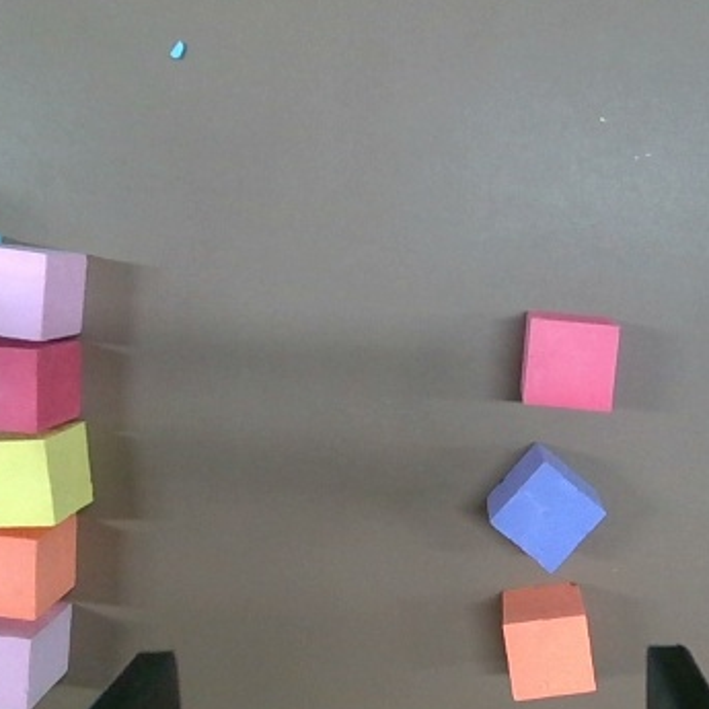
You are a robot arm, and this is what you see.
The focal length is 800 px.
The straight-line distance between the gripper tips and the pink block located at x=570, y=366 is 38.0 cm.
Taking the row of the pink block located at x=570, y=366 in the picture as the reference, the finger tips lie below it.
